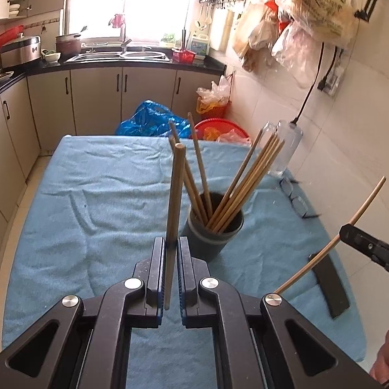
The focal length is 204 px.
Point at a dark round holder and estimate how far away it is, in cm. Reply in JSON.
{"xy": [214, 234], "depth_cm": 26.3}
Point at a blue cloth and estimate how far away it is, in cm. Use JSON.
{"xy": [113, 201], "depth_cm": 39.4}
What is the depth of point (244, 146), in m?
0.633
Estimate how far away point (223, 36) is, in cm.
111.3
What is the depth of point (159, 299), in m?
0.073
